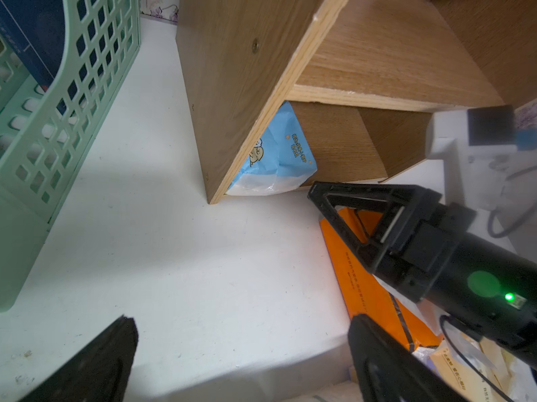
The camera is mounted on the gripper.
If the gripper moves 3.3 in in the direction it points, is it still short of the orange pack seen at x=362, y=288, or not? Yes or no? yes
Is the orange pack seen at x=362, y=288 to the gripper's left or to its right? right
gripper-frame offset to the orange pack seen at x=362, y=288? right 5.4 in, down 4.7 in, forward 5.0 in
